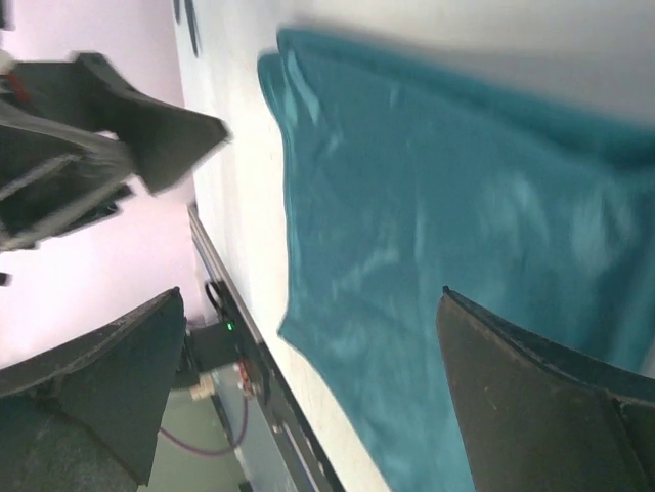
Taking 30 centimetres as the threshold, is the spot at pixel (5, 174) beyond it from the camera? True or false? False
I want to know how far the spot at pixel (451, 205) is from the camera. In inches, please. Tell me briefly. The spot at pixel (451, 205) is at a depth of 6.9 inches.
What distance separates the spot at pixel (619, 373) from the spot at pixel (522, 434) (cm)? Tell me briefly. Straight-line distance, the spot at pixel (619, 373) to the spot at pixel (522, 434): 2.2 centimetres.
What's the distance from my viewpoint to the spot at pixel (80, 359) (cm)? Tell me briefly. Along the camera's viewing axis, the spot at pixel (80, 359) is 8.4 centimetres out.
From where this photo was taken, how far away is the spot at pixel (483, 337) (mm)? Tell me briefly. In camera coordinates, the spot at pixel (483, 337) has a depth of 109 millimetres.
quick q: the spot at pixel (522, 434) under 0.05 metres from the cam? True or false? False
